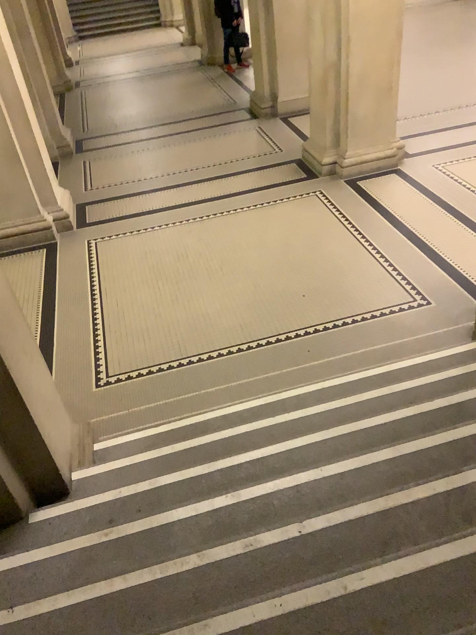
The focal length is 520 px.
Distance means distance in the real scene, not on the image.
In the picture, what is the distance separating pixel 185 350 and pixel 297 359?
0.89 meters

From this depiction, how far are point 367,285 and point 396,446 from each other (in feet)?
7.46

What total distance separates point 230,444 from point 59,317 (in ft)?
7.94

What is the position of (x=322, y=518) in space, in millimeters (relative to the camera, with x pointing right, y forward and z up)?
(332, 2037, -807)

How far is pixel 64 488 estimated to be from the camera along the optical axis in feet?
9.00

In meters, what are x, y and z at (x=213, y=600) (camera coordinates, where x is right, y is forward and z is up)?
(-0.08, 1.81, -1.00)

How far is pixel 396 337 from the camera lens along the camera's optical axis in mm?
3992

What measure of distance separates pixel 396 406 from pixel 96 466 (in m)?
1.72

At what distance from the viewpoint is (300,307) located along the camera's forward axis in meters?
4.42

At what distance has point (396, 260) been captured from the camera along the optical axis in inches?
188

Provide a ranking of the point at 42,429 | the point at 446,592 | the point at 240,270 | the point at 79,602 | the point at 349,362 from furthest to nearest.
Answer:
the point at 240,270, the point at 349,362, the point at 42,429, the point at 79,602, the point at 446,592

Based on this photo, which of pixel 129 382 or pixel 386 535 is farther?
pixel 129 382

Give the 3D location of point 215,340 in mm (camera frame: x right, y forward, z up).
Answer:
(-170, 4207, -234)

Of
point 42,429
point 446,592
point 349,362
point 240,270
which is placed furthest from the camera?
point 240,270

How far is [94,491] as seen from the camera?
106 inches

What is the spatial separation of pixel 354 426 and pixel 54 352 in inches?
104

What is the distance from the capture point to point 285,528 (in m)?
2.03

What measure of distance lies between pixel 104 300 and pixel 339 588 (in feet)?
12.0

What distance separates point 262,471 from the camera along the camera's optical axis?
2.57m

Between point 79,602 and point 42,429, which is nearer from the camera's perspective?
point 79,602

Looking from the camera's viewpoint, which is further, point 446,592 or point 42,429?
point 42,429

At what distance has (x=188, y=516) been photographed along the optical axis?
2.28 metres

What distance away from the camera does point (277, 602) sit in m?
1.62
